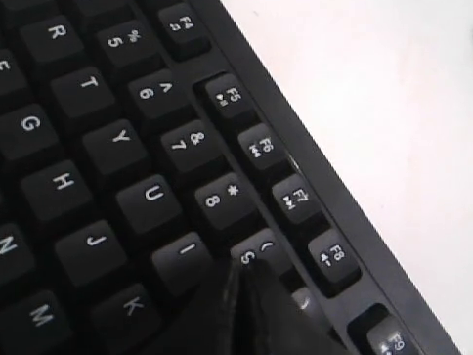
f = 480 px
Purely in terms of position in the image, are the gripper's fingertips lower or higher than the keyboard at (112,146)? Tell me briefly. The gripper's fingertips are lower in the image.
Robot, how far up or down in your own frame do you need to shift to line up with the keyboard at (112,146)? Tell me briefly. Shift 3.7 cm up to line up.
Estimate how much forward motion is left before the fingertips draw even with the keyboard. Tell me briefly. Around 2.9 cm to go.
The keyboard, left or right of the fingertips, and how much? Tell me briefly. It comes to 3.5 cm to the left.
